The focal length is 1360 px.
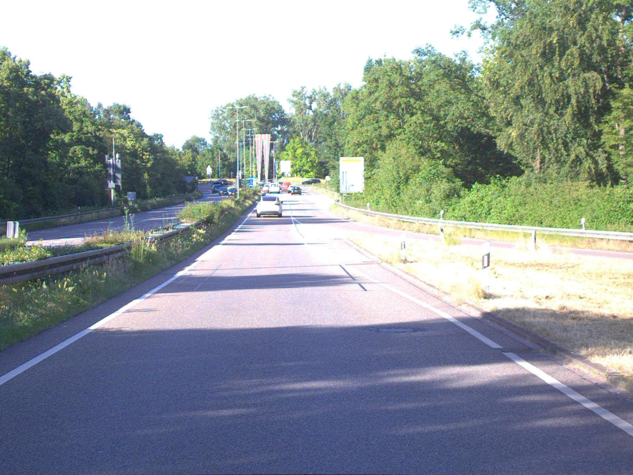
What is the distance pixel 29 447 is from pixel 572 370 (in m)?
6.47

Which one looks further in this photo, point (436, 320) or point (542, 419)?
point (436, 320)

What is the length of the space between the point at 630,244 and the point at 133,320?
41239 mm

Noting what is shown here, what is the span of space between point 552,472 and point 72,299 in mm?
13366

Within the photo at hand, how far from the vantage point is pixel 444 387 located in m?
12.2

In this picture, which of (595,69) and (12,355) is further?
(595,69)

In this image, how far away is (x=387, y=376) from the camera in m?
12.9

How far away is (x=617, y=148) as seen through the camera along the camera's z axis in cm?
7388

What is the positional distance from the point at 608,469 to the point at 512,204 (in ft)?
209

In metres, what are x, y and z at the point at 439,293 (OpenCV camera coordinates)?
(2.35, 1.07, 26.00)

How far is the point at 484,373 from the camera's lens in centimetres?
1331

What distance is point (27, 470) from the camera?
26.8ft

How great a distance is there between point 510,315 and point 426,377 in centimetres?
687

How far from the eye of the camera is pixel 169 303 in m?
23.0

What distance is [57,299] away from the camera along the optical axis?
20176 millimetres

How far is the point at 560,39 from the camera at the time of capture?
74.1 m

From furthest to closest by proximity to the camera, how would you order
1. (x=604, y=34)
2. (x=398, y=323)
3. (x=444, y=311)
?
(x=604, y=34) > (x=444, y=311) > (x=398, y=323)

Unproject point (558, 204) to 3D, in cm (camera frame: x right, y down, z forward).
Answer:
(1195, -161, 6720)

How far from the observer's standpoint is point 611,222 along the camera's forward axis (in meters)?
61.6

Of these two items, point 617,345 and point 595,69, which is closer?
point 617,345

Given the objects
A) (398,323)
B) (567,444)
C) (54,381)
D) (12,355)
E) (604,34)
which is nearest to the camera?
(567,444)

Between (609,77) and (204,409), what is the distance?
6425 cm

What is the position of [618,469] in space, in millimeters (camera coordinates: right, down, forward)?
(1858, 1415, 8359)
